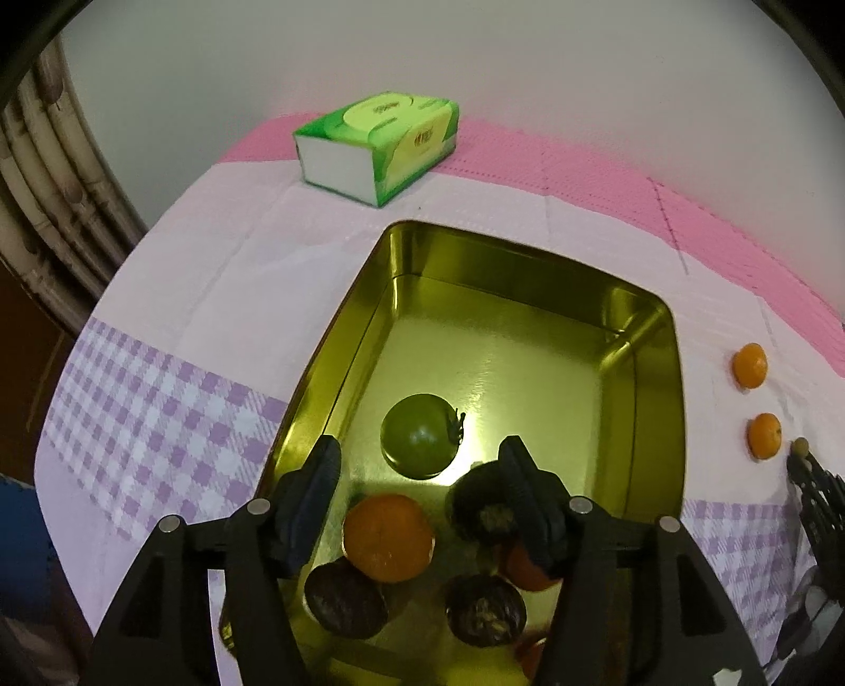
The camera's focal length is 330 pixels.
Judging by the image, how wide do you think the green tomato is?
1.4 inches
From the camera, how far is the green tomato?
5.3 inches
